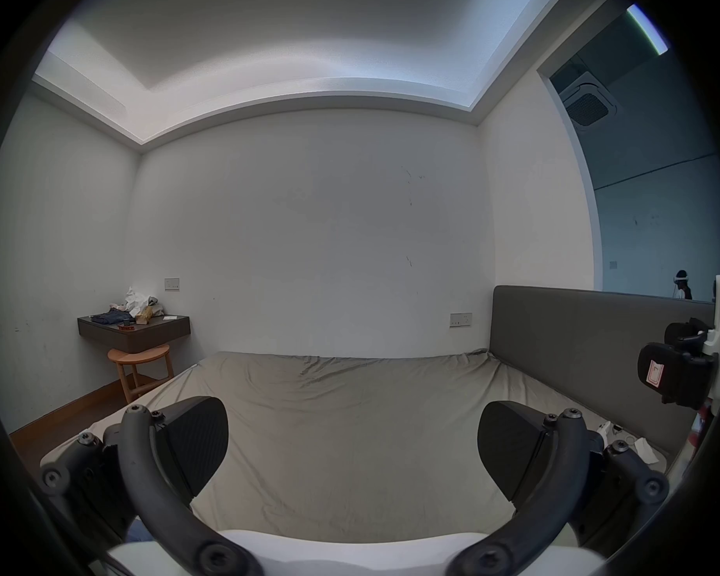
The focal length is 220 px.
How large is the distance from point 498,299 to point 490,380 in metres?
0.595

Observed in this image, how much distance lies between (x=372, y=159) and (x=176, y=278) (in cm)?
171.2

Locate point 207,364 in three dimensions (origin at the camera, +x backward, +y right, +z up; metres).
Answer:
(-1.112, -0.944, -0.471)

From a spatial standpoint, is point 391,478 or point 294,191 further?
point 294,191

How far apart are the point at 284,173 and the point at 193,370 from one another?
1.397 meters

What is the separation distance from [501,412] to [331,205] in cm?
145.7

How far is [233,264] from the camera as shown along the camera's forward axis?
1361 millimetres

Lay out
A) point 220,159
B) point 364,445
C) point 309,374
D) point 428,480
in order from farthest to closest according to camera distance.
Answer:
1. point 220,159
2. point 309,374
3. point 364,445
4. point 428,480

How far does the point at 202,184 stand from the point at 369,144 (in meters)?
1.301

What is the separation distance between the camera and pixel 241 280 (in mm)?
1368

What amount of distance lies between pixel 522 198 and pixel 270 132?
1.824 m

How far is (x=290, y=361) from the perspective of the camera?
1.304m

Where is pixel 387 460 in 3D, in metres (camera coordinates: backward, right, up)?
(-0.529, 0.083, -0.513)

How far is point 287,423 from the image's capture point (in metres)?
0.697

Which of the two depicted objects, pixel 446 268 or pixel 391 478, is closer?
pixel 391 478

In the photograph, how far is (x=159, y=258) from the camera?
131.9 cm

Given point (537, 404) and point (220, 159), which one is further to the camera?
point (220, 159)

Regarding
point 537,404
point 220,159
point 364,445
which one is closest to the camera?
point 364,445

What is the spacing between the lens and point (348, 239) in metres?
1.394

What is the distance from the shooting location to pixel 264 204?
1.356 metres

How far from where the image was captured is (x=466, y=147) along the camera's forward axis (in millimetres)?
1397

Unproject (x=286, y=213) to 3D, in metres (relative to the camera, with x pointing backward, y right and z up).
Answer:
(-1.368, -0.482, 0.492)

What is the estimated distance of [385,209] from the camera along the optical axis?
1397 millimetres
